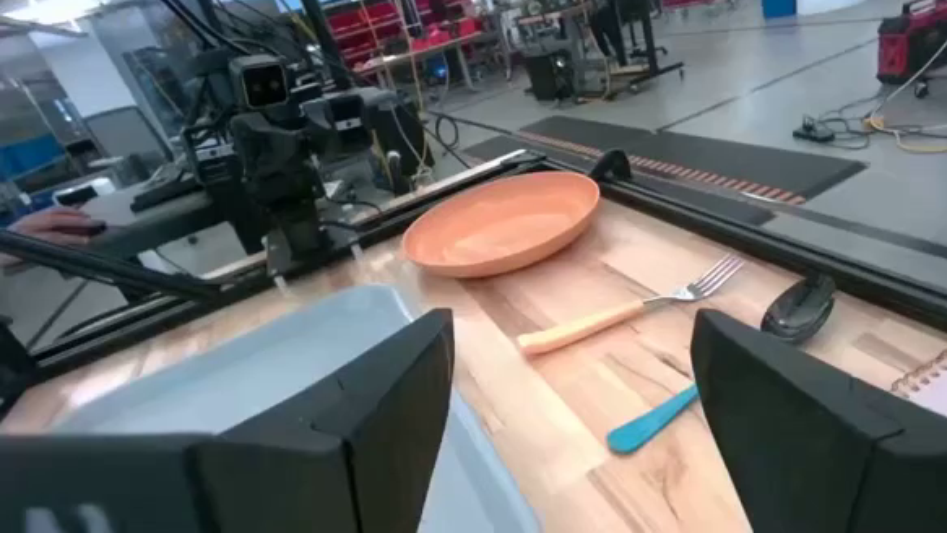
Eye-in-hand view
1. Shift needed to aim at the fork near x=540, y=343, excluding any forward motion? In centimeters, please. Use a full sentence.
In the plane perpendicular to the gripper's axis, the tool must move to align with the fork near x=540, y=343 by 0.2 centimetres left and 17.5 centimetres down.
2. Suppose you drive the end effector forward by 20 centimetres. Would you still come up short of the fork near x=540, y=343? Yes or no?
yes
3. What's the left-right separation from the fingertips to the teal-handled spoon? In centimeters, please. Use a full sentence.
Laterally, the teal-handled spoon lies away from the gripper tips by 5.9 centimetres right.
4. How much further along its pointing direction must the tool tip go to reach the level of the teal-handled spoon? In centimeters, please. Use a full sentence.
Measured along the approach axis, the fingertips are short of the teal-handled spoon by 17.6 centimetres.
5. How much up or down, in gripper terms, separates the jaws' aim from the teal-handled spoon? In centimeters, please. Use a full sentence.
In the tool frame, the up-or-down offset from the tool line to the teal-handled spoon is 17.7 centimetres down.
